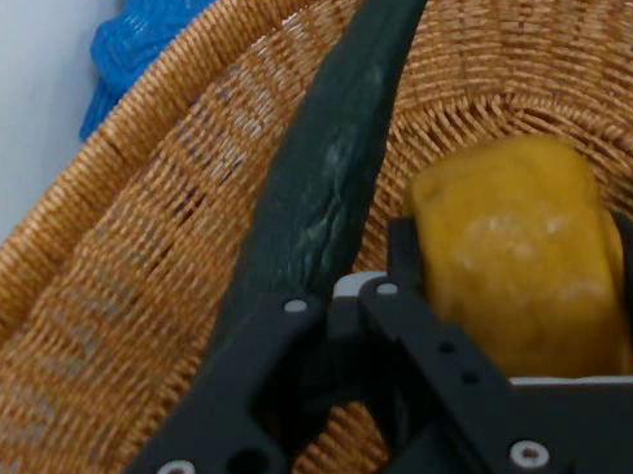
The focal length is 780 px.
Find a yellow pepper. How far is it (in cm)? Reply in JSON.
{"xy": [518, 233], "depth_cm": 16.6}
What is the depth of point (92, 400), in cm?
29.8
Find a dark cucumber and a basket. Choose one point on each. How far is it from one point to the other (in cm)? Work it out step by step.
Dark cucumber: at (301, 242), depth: about 23.4 cm
Basket: at (596, 26), depth: about 30.3 cm
Difference across the image: about 13.1 cm
Depth difference = 30.3 - 23.4 = 6.9 cm
Distance = sqrt(difference across the image^2 + depth difference^2) = sqrt(13.1^2 + 6.9^2) = 14.8 cm
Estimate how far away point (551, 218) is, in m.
0.168
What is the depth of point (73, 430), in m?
0.294
